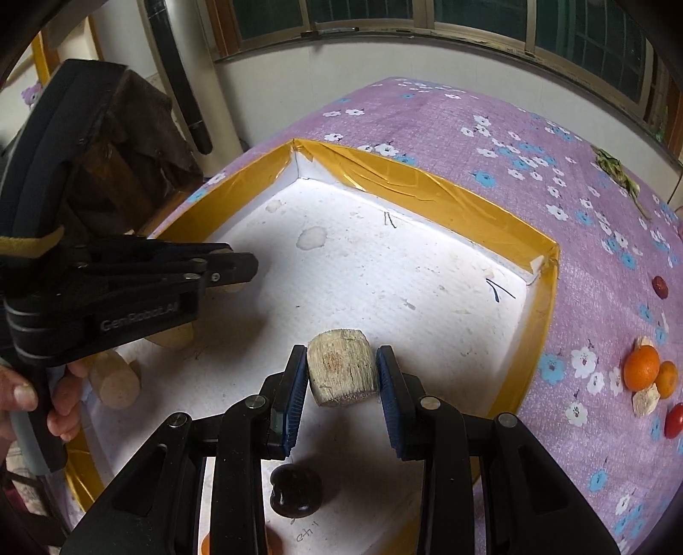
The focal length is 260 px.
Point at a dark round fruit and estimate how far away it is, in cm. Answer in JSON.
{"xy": [295, 491], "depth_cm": 8.5}
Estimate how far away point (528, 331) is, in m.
0.11
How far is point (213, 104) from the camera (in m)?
1.23
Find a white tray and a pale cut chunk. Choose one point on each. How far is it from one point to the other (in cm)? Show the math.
White tray: at (384, 273), depth ≈ 16.2 cm
Pale cut chunk: at (342, 368), depth ≈ 9.4 cm
Difference across the image ≈ 4.6 cm
Depth difference = 16.2 - 9.4 = 6.8 cm
Total distance = √(difference across the image² + depth difference²) = √(4.6² + 6.8²) = 8.2 cm
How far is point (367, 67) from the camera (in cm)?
90.7
